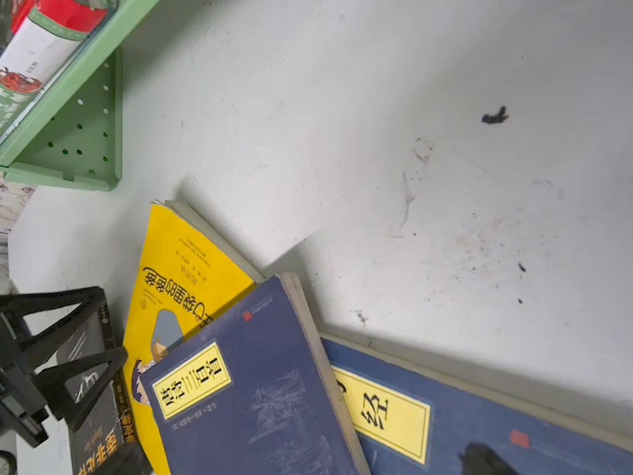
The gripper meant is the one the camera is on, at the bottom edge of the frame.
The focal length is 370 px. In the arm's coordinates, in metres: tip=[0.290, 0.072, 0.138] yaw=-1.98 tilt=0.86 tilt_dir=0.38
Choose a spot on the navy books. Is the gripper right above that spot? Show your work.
Navy books: pixel (260, 408)
Spot straight below the gripper: (447, 381)
Offset right in the image ≈ -0.126 m
Offset up in the image ≈ -0.035 m
Image right, in the arm's axes = (cos(yaw), sin(yaw)) = (cos(-1.98), sin(-1.98)) = (-0.398, -0.917)
Image up, in the arm's axes = (-sin(yaw), cos(yaw)) = (0.917, -0.398)
Move = offset right * image right + offset up * image up = -0.126 * (-0.398, -0.917) + (-0.035) * (0.917, -0.398) = (0.018, 0.129) m
Target = tip + move = (0.290, 0.072) + (0.018, 0.129) = (0.308, 0.201) m
Distance to move = sqrt(0.018^2 + 0.129^2) = 0.130 m
Lined up (within 0.02 m)? 0.130 >= 0.02, so no
